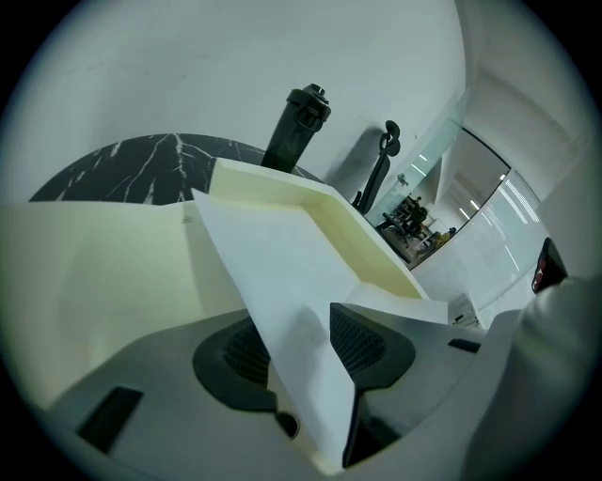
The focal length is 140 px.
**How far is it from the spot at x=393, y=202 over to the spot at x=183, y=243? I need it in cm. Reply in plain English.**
The direct distance between the spot at x=393, y=202 and the spot at x=183, y=243 works out to 216.1 cm.

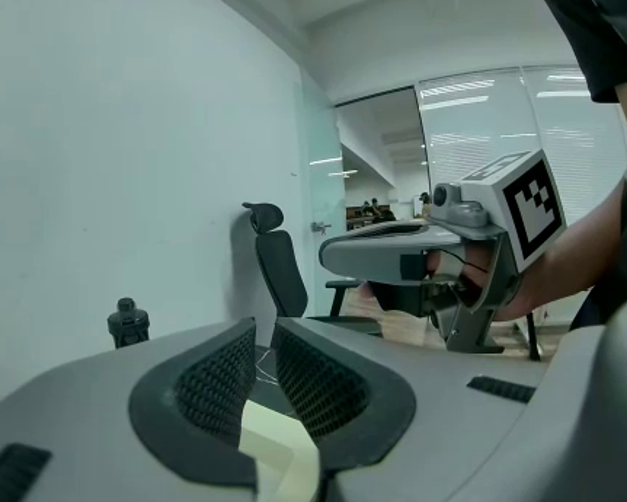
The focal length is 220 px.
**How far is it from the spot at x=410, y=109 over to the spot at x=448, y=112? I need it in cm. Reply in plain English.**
The direct distance between the spot at x=410, y=109 and the spot at x=448, y=112 works out to 60.9 cm.

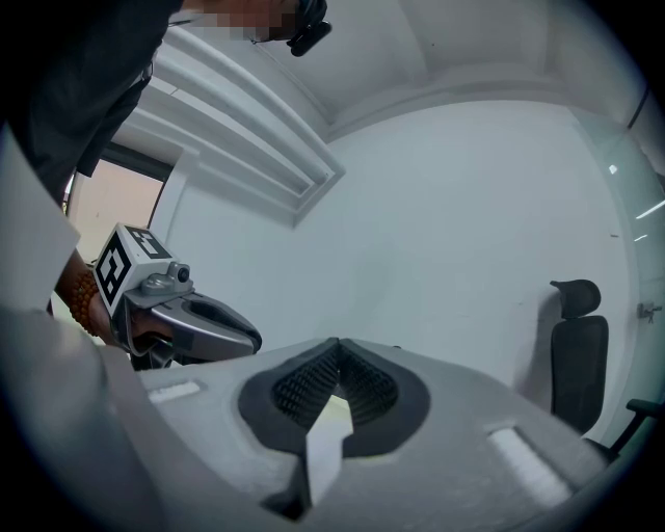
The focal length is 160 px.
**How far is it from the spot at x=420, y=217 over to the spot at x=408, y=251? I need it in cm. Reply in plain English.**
The direct distance between the spot at x=420, y=217 and the spot at x=408, y=251 works out to 21.8 cm.

